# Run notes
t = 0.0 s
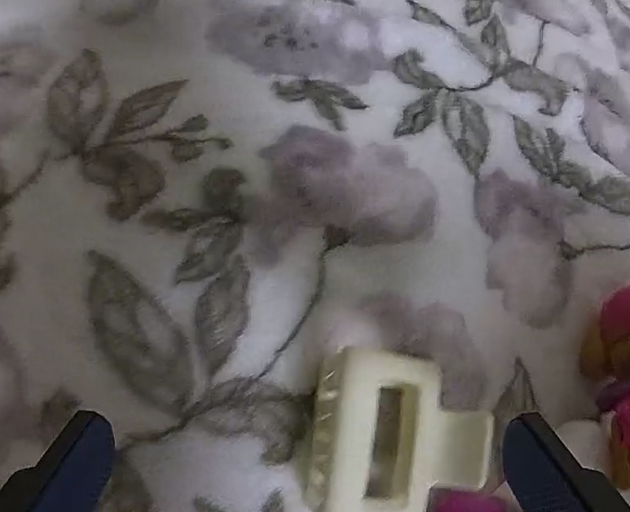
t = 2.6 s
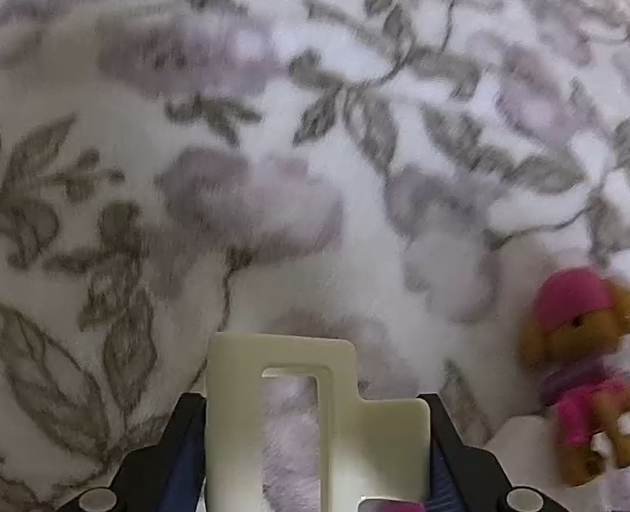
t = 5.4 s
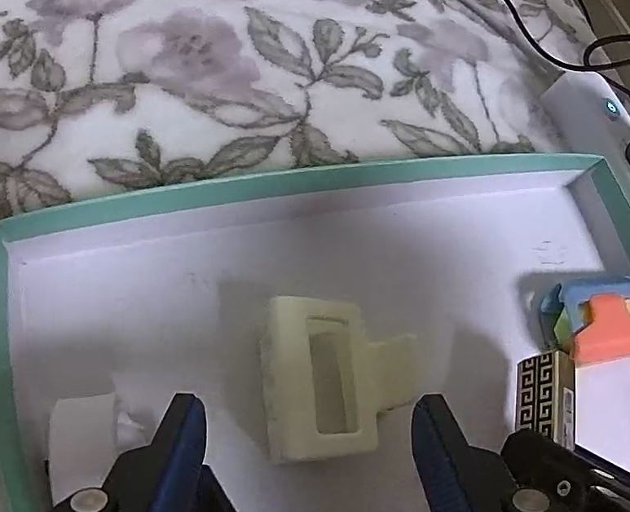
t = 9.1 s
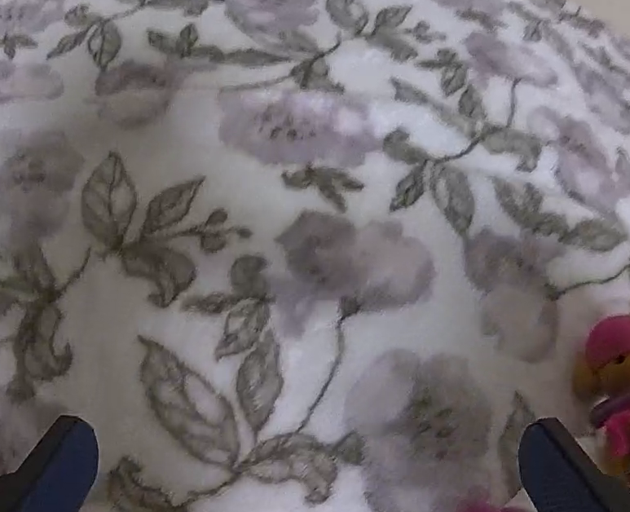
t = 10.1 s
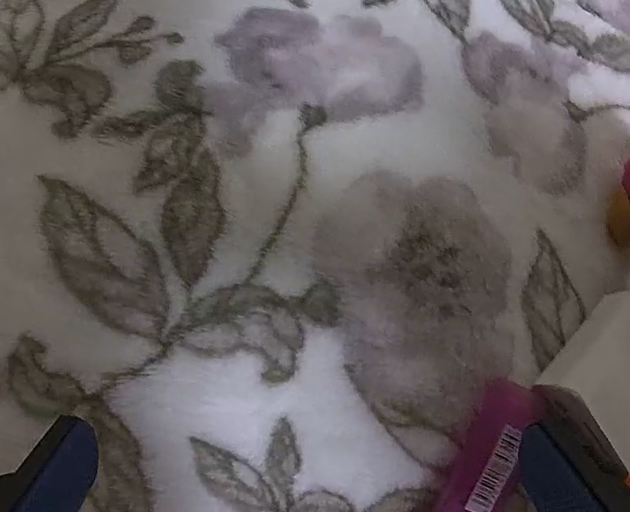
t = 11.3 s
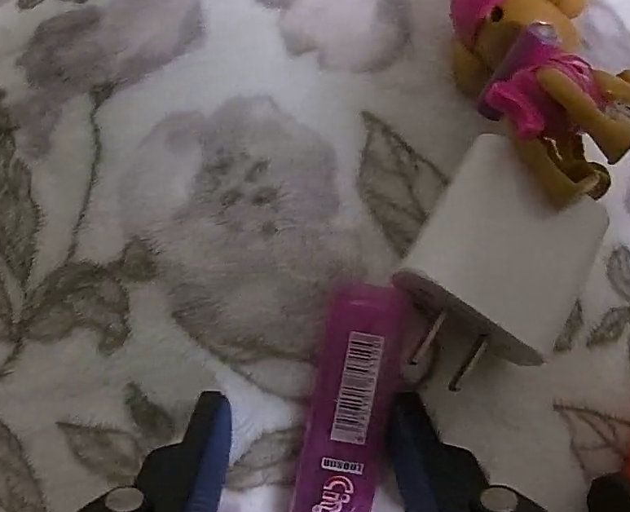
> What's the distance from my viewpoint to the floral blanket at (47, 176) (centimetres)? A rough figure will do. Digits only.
14
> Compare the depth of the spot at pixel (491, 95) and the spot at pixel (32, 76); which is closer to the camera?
spot at pixel (491, 95)
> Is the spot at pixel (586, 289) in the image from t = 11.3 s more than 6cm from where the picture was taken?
Yes.
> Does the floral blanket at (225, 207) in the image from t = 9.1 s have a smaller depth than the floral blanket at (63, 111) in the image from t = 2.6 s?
No.
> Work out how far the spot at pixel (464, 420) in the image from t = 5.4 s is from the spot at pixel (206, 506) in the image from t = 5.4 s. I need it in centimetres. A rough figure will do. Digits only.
11
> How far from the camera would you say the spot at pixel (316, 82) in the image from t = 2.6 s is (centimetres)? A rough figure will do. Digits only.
20
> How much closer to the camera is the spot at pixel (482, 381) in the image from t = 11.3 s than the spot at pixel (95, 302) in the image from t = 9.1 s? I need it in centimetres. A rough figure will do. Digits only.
6
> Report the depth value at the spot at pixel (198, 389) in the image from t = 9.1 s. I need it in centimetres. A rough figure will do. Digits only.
18
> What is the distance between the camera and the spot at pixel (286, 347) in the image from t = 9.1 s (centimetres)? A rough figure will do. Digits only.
19
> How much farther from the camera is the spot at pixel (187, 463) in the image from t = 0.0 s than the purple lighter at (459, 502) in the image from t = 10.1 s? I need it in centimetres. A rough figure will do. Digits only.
2
